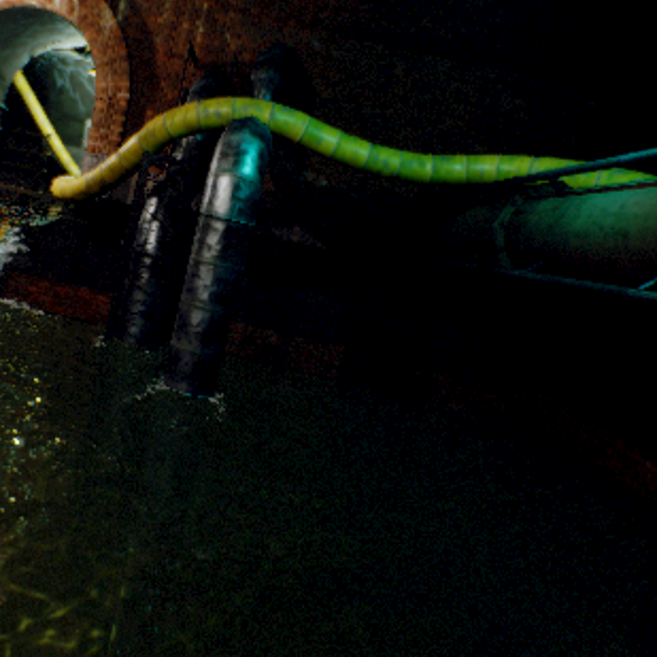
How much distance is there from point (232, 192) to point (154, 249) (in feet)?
7.89

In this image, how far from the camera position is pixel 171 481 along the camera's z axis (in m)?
7.62

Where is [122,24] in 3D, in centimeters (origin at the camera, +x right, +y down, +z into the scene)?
(-381, -556, 1168)

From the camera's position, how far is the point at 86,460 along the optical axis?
30.7ft

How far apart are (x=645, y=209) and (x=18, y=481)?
9.46m

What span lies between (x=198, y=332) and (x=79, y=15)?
7780 millimetres

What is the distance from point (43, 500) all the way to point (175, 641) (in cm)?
310

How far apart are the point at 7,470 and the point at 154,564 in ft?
13.6

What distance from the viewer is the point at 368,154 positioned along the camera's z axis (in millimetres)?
9329

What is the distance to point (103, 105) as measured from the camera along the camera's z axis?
11898 mm

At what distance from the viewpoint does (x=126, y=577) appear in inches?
307

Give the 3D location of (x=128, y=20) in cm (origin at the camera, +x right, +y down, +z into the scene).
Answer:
(-369, -563, 1168)

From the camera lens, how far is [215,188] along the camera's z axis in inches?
287

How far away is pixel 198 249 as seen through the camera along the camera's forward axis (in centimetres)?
735

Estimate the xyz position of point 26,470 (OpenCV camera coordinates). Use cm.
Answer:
(-492, 230, 1043)

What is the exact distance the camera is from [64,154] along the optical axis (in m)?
20.5

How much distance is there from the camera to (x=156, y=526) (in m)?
7.66
